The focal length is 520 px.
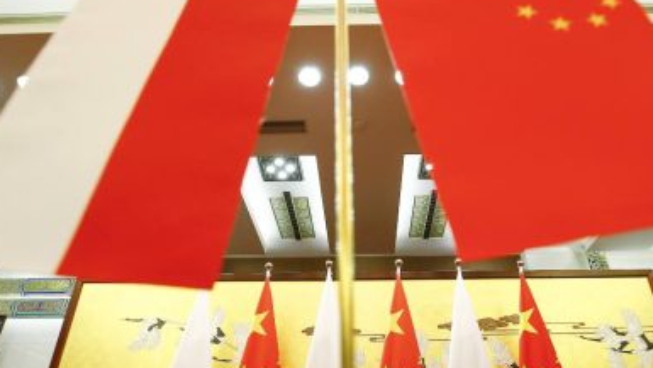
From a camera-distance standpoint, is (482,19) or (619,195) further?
(482,19)

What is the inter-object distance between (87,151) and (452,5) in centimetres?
98

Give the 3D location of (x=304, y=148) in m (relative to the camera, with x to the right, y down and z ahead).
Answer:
(-0.18, -0.30, 4.54)

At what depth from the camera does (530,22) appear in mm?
1337

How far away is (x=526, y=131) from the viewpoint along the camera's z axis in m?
1.16

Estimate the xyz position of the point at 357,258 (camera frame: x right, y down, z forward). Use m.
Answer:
(0.38, 0.92, 6.33)

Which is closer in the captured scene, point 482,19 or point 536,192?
point 536,192

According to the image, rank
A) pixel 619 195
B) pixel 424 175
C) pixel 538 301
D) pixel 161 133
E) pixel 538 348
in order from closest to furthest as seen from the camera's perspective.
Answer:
pixel 619 195
pixel 161 133
pixel 538 348
pixel 538 301
pixel 424 175

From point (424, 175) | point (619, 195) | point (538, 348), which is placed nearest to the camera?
point (619, 195)

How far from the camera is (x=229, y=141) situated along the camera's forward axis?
1.26 metres

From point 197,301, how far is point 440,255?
3408 millimetres

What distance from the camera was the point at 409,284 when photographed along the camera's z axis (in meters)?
4.56

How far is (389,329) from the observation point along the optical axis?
4.01m

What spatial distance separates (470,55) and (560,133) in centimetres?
32

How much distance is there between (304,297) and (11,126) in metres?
3.62

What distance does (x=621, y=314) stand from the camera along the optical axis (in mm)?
4269

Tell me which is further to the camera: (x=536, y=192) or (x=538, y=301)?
(x=538, y=301)

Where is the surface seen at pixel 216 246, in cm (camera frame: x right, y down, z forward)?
(-23, 13, 112)

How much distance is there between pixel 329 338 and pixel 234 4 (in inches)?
116

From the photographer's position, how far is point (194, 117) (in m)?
1.29

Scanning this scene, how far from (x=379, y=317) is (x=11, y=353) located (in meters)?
4.39

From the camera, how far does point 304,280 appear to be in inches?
184

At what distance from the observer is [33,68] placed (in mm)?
1225
